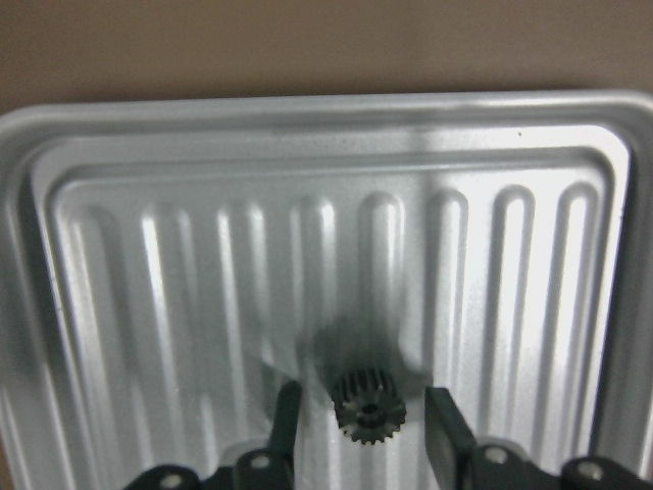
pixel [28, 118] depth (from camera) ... 0.112 m
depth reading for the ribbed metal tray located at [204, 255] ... 0.138 m
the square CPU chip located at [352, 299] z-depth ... can't see any square CPU chip
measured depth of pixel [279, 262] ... 0.140 m
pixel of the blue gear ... no blue gear in view
